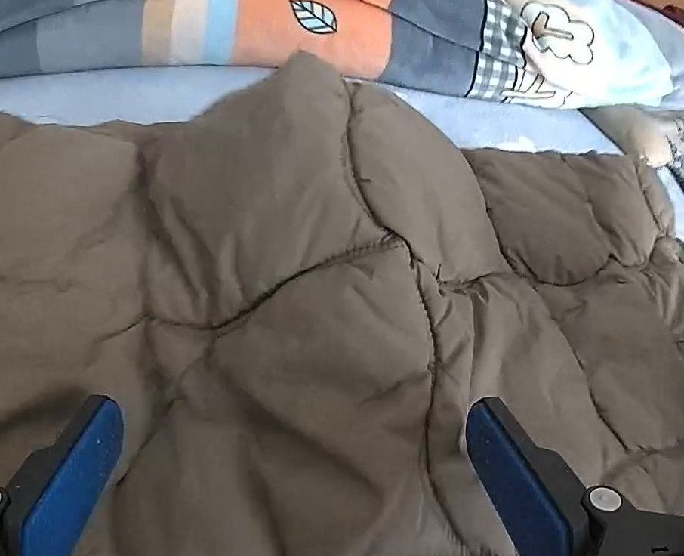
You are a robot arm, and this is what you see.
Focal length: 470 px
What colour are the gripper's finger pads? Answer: Dark blue
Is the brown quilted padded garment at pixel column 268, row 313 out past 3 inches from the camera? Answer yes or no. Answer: yes
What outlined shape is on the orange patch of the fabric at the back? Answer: A leaf
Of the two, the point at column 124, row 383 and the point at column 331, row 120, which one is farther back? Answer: point at column 331, row 120
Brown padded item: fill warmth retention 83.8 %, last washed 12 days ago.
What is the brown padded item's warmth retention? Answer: Its warmth retention is 83.8 %.
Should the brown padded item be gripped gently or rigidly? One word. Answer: Gently
